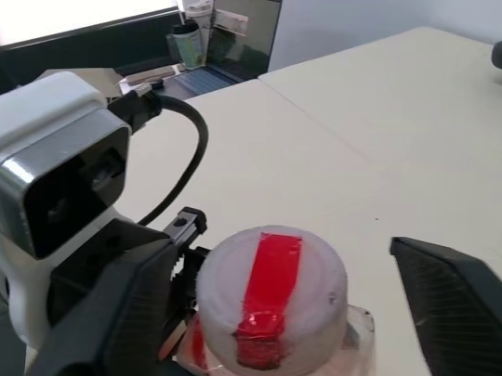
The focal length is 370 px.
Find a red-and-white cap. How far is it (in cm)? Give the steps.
Position in the image: (271, 285)
Opposite edges: (199, 304), (346, 304)
Apparent size = 346 − 199 = 147 px
True size ≈ 3.8 cm
Distance = focal length × true size ÷ apparent size = 370 × 3.8 ÷ 147 = 9.6 cm
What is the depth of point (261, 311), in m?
0.090
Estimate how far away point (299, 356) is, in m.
0.091
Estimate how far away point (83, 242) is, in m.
0.137
